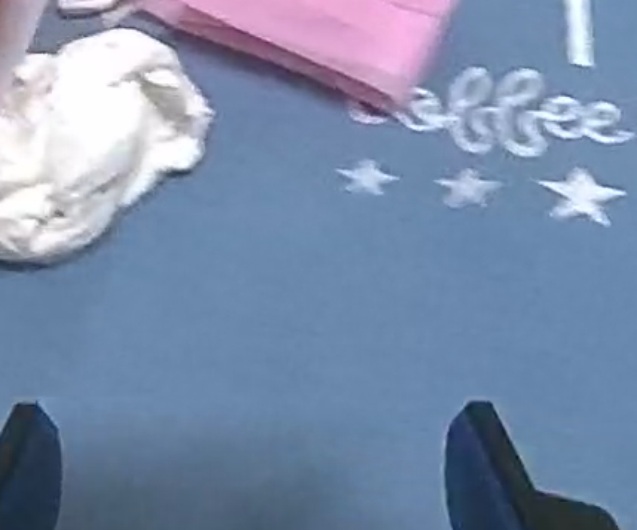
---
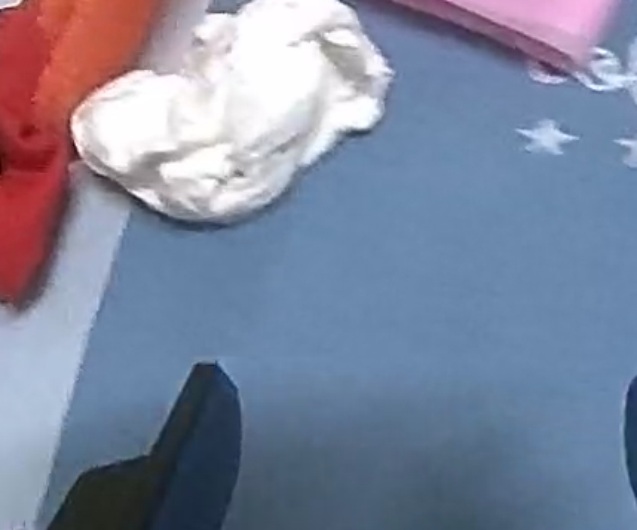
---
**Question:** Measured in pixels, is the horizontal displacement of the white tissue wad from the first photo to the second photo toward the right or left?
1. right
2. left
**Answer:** 1. right

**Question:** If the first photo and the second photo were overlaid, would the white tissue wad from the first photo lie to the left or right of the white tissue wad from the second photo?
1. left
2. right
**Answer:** 1. left

